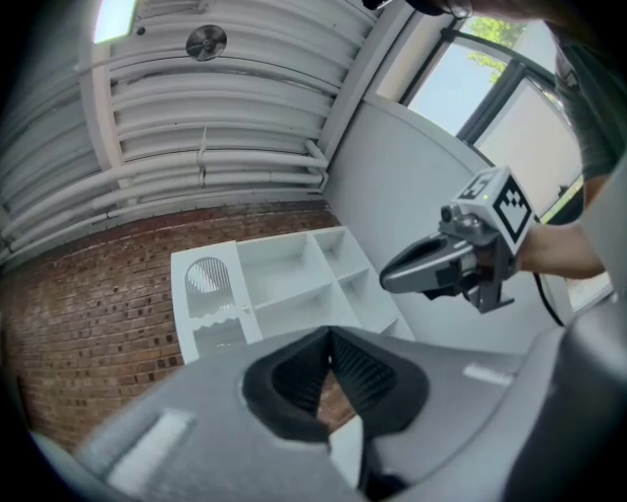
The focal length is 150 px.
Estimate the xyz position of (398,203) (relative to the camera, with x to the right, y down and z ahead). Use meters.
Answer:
(0.629, -0.357, 1.015)

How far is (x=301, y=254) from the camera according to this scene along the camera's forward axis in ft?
3.424

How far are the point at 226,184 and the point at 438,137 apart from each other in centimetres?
157.4

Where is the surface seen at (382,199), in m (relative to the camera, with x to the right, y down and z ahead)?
(0.550, -0.418, 1.125)

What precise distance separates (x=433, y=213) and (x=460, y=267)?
988mm

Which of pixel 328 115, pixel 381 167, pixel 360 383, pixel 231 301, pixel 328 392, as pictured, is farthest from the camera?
pixel 328 115

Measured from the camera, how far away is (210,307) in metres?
0.548

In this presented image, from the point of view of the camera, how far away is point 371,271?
0.950 m

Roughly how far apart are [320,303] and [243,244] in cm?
57.8

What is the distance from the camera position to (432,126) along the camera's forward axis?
646 mm

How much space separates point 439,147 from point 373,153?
53.6 centimetres

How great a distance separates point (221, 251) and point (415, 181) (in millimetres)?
1251

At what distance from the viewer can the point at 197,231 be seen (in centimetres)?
101.3

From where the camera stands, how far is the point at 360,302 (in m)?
1.032

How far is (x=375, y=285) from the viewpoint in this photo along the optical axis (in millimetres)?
940

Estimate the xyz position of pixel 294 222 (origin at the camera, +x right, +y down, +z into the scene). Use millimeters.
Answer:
(-177, -261, 1384)

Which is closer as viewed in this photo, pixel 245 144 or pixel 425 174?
pixel 425 174

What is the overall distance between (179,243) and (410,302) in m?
1.725

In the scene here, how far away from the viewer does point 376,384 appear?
6.3cm

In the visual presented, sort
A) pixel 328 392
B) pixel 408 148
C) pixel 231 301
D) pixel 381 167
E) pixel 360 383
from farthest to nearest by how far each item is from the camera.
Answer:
pixel 381 167 → pixel 408 148 → pixel 328 392 → pixel 231 301 → pixel 360 383

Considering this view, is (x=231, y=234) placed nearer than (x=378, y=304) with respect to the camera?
No

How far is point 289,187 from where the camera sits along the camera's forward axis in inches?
54.81

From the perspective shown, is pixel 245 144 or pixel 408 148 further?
pixel 245 144
